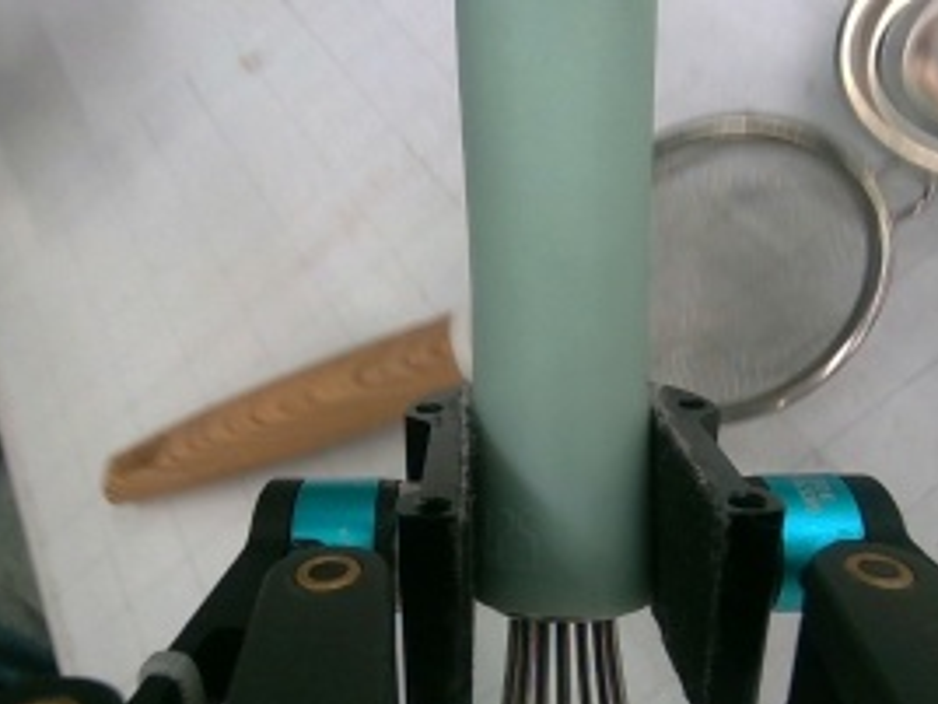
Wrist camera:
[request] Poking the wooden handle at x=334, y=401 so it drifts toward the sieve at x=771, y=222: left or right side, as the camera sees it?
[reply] Left
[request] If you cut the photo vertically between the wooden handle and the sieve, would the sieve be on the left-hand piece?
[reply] No
